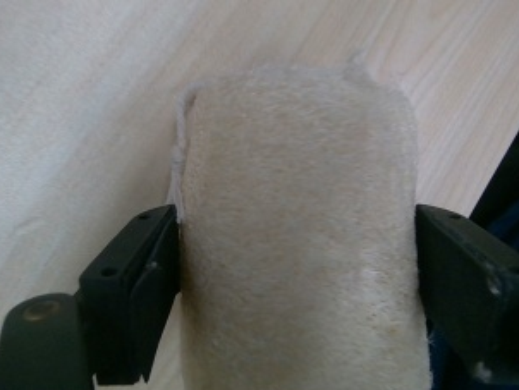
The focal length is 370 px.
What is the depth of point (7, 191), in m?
0.105
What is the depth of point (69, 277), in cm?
11.4
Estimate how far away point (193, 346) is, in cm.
8.6
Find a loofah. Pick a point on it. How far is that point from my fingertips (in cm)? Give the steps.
Where the fingertips would meet: pixel (291, 231), depth ≈ 11.4 cm
Loofah: pixel (299, 232), depth ≈ 8.1 cm
Ahead = object depth − fingertip depth = 8.1 − 11.4 = -3.3 cm
Right of the fingertips ≈ -0.1 cm
Down from the fingertips ≈ -0.2 cm
Straight-line distance = √(ahead² + right² + down²) = √((-3.3)² + (-0.1)² + (-0.2)²) = 3.3 cm
